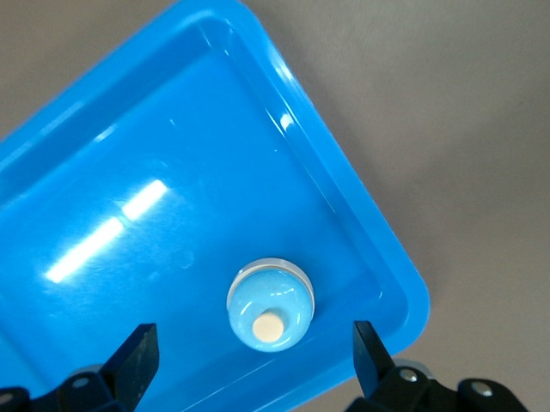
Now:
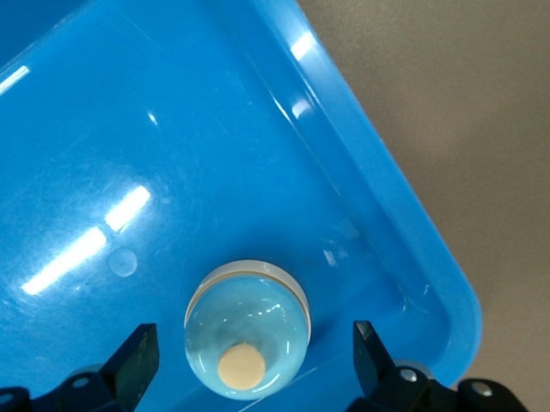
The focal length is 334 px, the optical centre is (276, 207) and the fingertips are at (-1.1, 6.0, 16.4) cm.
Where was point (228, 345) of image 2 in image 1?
[259, 314]
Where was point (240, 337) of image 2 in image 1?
[267, 308]
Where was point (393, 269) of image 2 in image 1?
[370, 263]
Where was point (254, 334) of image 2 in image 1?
[276, 306]
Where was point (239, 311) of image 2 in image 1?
[266, 292]
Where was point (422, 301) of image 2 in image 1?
[391, 288]
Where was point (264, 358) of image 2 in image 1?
[282, 322]
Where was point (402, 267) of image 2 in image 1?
[376, 263]
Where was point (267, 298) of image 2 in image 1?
[284, 284]
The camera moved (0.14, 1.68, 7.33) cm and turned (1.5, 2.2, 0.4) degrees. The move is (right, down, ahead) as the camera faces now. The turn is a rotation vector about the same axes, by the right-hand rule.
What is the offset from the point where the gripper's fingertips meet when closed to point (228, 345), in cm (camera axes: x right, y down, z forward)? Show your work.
Match in image 1: (259, 314)
Lens distortion: small
Corrected for the turn = (259, 314) rotated by (-1.5, -2.2, -0.4) degrees = (247, 324)
Parallax in y = 324 − 345 = -21 px
Pixels from centre = 324 − 207 = 117 px
Depth = (focal length × move down − pixels from centre × move ahead) ÷ parallax = (334 × 1.68 − 117 × 7.33) ÷ (-21) = (561.12 − 857.61) ÷ (-21) = -296.49 ÷ (-21) = 14.1 cm
Right of the camera = (x − centre x) × depth ÷ focal length = (228 − 276) × 14.1 ÷ 334 = -2.0 cm
Down from the camera = (y − centre y) × depth ÷ focal length = (345 − 207) × 14.1 ÷ 334 = 5.8 cm
Offset = (right, down, depth) − fingertips = (-2.0, 5.8, 14.1) − (-1.1, 6.0, 16.4) = (-0.9, -0.2, -2.3) cm
If I closed now, would that point be between the fingertips? yes
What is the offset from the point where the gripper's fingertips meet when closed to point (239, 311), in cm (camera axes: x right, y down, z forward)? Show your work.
Match in image 1: (266, 292)
Lens distortion: small
Corrected for the turn = (266, 292) rotated by (-1.5, -2.2, -0.4) degrees = (254, 302)
Parallax in x = 254 − 239 = 15 px
Pixels from centre = 254 − 276 = -22 px
Depth = (focal length × move right − pixels from centre × move ahead) ÷ parallax = (334 × 0.14 − (-22) × 7.33) ÷ 15 = (46.76 − (-161.26)) ÷ 15 = 208.02 ÷ 15 = 13.9 cm
Right of the camera = (x − centre x) × depth ÷ focal length = (239 − 276) × 13.9 ÷ 334 = -1.5 cm
Down from the camera = (y − centre y) × depth ÷ focal length = (311 − 207) × 13.9 ÷ 334 = 4.3 cm
Offset = (right, down, depth) − fingertips = (-1.5, 4.3, 13.9) − (-1.1, 6.0, 16.4) = (-0.4, -1.7, -2.5) cm
If I closed now, would that point be between the fingertips? no
